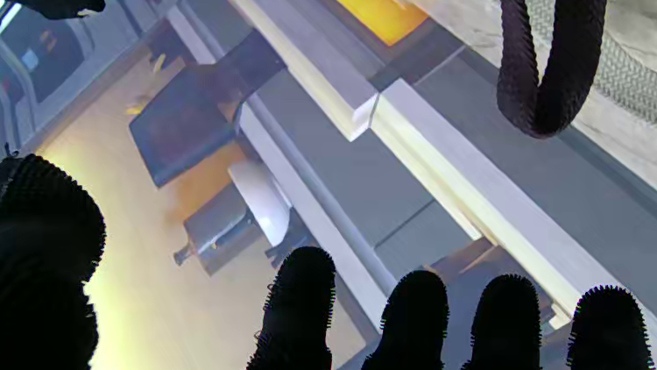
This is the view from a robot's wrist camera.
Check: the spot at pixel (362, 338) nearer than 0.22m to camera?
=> No.
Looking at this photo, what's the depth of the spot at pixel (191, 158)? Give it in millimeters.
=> Roughly 694mm.
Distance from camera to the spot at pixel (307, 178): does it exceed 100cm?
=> No.
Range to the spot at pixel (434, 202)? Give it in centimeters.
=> Roughly 50cm.
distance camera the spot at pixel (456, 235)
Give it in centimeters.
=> Roughly 48cm.
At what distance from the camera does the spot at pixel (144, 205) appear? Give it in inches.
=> Roughly 27in.
